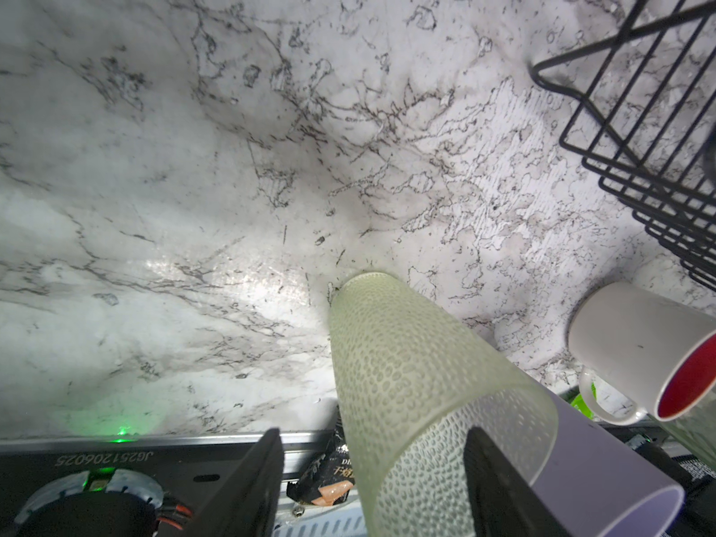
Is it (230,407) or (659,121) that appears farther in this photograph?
(659,121)

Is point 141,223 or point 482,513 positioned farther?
point 141,223

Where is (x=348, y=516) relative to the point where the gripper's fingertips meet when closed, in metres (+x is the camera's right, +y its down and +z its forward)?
(-0.012, 0.163, 0.182)

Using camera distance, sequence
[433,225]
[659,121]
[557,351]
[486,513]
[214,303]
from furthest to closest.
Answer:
[557,351] > [659,121] > [433,225] > [214,303] > [486,513]

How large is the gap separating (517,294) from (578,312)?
0.266 feet

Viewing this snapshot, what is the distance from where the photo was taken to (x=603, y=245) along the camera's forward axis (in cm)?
25.3

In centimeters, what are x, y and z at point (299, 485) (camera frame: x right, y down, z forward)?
(-4.5, 15.6, 23.0)

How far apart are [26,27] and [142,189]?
5.8 centimetres

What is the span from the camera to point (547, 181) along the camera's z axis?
210 millimetres

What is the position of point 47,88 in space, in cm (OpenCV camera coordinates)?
(-12.0, -6.5, 12.3)

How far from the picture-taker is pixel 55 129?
0.128 metres

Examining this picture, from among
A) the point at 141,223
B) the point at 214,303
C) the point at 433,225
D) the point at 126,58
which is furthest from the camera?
the point at 433,225

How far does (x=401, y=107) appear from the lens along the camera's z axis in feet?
0.537

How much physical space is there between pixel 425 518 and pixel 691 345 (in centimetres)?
24.3

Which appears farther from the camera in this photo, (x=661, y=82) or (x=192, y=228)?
(x=661, y=82)

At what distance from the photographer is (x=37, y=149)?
0.129 metres

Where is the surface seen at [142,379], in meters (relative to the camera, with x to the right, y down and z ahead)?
(-0.122, 0.059, 0.175)

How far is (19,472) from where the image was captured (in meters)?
0.157

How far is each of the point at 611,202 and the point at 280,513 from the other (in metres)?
0.358

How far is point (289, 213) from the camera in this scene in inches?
6.55

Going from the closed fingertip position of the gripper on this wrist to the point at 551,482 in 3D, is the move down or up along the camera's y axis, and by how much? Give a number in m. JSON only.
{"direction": "down", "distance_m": 0.054}

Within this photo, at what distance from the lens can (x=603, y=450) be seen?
0.158 m

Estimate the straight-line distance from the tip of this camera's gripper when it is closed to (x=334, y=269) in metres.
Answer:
0.108

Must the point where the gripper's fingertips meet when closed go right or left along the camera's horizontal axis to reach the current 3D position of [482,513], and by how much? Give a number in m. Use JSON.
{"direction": "right", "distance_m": 0.028}

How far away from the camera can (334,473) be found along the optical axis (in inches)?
8.54

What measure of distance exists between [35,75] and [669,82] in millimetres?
366

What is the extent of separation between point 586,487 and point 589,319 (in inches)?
6.24
